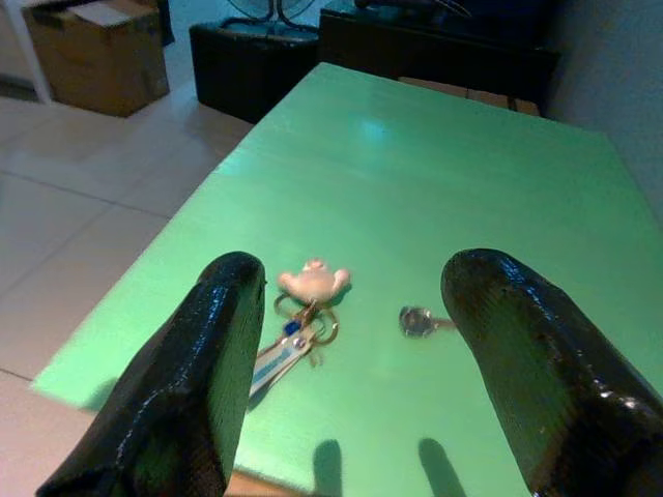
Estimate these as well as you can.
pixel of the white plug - white plug not visible
can position in the image - not in this picture
small cream plush charm pixel - (315, 281)
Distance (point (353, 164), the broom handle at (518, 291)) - not in view
